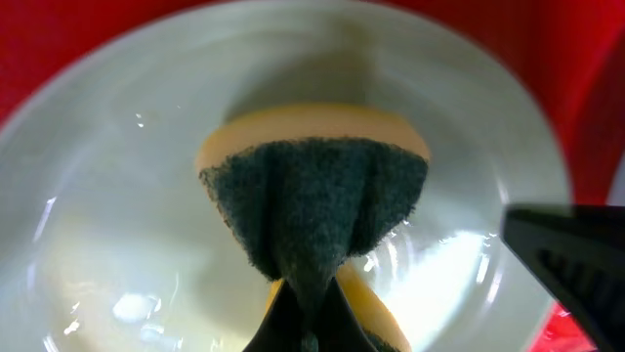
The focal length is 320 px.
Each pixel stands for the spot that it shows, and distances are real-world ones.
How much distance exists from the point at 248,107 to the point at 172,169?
0.093 ft

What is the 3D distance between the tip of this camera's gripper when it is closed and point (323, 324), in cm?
3.1

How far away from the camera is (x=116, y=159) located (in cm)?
8.7

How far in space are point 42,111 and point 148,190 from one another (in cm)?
3.1

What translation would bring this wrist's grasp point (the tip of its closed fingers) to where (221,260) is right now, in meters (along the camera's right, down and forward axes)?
(-0.029, -0.006, 0.009)

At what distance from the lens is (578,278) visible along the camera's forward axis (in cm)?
9.9

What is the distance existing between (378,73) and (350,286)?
66 mm

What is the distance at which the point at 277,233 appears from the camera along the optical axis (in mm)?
77

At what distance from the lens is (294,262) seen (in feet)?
0.249

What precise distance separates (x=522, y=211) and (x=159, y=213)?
12.4 cm

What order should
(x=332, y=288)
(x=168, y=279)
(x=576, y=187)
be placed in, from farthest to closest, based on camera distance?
(x=576, y=187) > (x=168, y=279) > (x=332, y=288)

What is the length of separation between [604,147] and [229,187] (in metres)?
0.143

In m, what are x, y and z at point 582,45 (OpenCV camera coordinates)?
(0.091, -0.044, 0.106)

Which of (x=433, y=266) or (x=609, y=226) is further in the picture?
(x=433, y=266)

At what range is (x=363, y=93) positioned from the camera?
3.63 inches

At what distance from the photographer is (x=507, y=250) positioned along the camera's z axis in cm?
12.7

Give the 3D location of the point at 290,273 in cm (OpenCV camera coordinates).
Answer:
(-0.5, 2.3, 7.7)

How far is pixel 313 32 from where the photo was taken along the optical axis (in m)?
0.082

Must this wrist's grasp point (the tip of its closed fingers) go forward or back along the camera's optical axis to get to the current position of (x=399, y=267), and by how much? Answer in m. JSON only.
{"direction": "forward", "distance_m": 0.022}

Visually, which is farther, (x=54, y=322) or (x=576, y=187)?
(x=576, y=187)

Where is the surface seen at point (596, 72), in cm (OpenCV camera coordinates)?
(10.0, -3.7, 11.0)

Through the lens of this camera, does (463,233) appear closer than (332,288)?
No

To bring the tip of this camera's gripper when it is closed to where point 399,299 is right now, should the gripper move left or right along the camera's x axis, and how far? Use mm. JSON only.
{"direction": "right", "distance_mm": 35}

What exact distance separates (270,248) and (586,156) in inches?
5.07

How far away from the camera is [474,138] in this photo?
0.105 m

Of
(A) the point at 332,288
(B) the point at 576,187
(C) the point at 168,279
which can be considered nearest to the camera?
(A) the point at 332,288

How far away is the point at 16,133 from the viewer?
3.13 inches
